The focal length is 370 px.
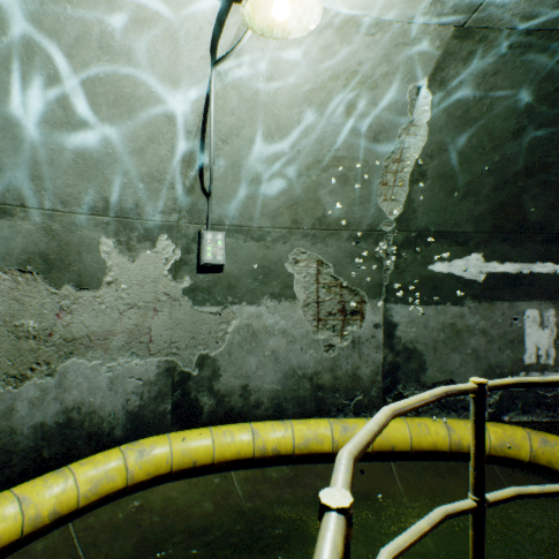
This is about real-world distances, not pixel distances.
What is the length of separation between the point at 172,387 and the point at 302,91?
354 cm

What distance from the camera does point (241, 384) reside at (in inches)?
183

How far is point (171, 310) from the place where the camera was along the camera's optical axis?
4.24 metres

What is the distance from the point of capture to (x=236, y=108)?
145 inches

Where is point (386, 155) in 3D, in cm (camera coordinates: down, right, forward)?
(-148, 126, 434)

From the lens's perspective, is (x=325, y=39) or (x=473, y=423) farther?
(x=325, y=39)

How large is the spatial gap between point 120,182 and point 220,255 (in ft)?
4.28

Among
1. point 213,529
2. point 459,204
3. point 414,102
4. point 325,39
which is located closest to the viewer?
point 325,39

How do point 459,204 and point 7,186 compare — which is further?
point 459,204

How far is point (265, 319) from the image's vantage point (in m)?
4.70

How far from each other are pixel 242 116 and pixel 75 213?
192 centimetres

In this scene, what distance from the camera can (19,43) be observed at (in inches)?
98.7

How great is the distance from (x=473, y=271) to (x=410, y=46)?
9.69 feet

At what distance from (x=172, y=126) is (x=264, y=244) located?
1.73 metres

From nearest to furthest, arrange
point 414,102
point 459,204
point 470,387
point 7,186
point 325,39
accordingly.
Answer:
1. point 470,387
2. point 7,186
3. point 325,39
4. point 414,102
5. point 459,204

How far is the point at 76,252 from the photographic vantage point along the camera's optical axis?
3574mm

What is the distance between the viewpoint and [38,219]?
3.27 m

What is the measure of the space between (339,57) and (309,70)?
30 cm

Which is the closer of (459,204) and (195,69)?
(195,69)

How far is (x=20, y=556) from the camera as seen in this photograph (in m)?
3.01

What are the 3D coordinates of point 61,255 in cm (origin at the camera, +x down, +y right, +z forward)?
(-24, -210, 349)

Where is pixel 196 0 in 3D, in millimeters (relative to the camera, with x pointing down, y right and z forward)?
(-2123, -634, 2716)

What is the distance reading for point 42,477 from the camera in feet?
10.8
